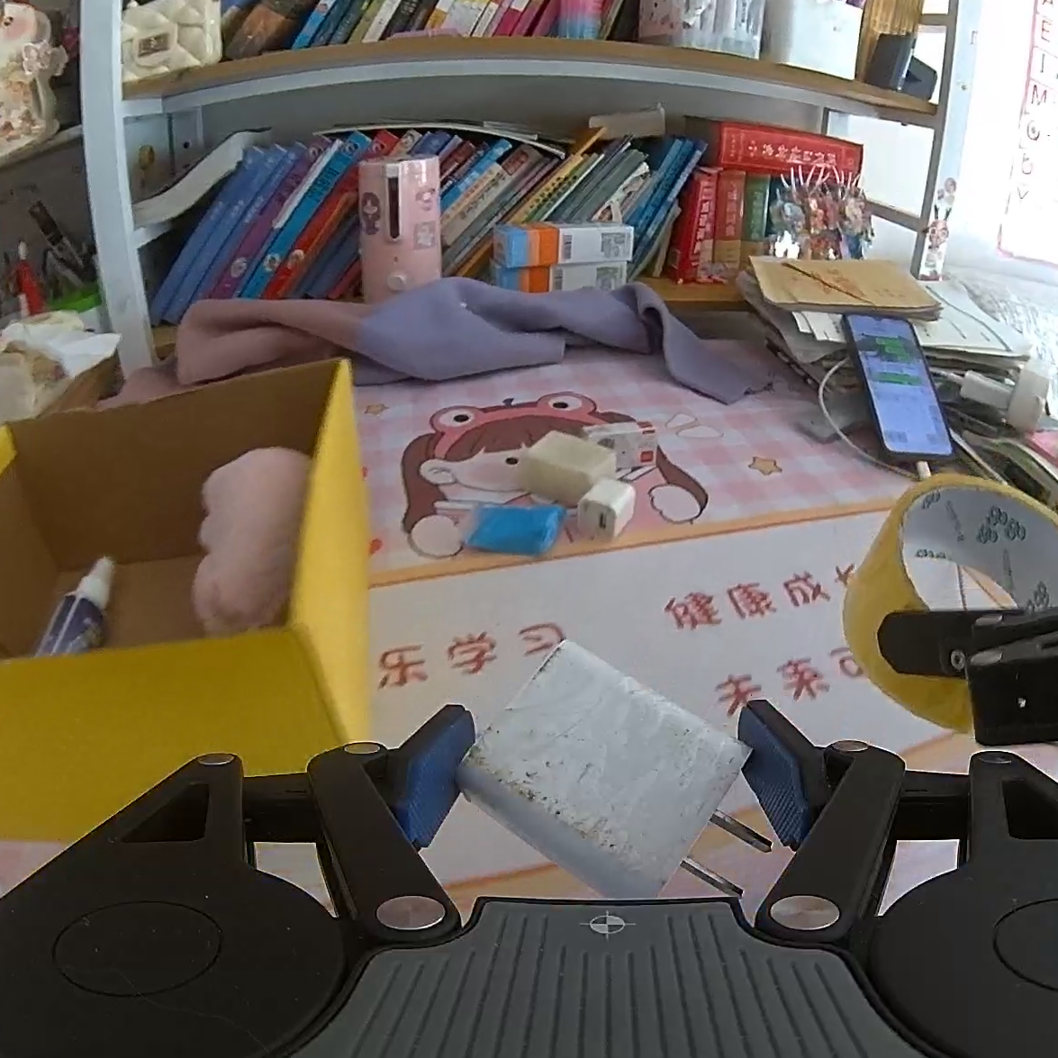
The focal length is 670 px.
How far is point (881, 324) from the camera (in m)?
0.575
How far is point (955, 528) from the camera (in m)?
0.231
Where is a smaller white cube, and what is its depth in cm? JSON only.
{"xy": [605, 511], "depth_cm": 41.3}
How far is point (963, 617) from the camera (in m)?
0.155
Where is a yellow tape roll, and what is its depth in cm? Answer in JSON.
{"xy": [985, 528], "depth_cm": 22.9}
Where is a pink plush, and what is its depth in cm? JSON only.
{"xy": [255, 499], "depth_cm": 30.8}
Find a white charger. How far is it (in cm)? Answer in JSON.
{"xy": [605, 775], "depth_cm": 12.7}
